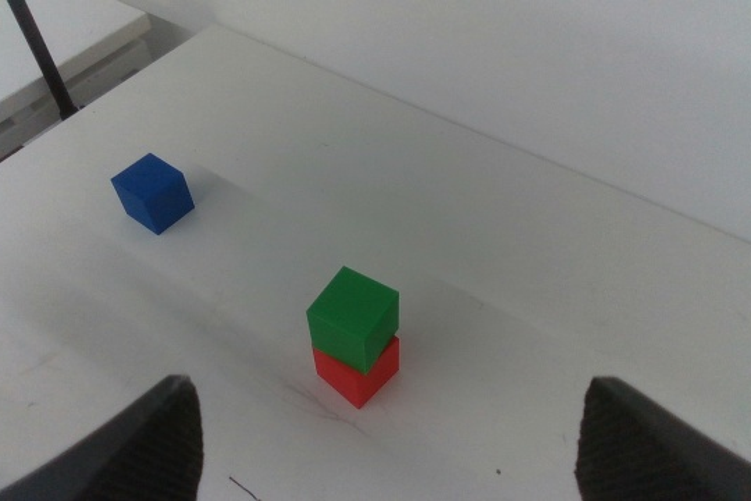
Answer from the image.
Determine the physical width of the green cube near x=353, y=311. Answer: 0.064 m
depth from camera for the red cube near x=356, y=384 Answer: 0.487 m
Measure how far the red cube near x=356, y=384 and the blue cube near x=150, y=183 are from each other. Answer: 0.287 m
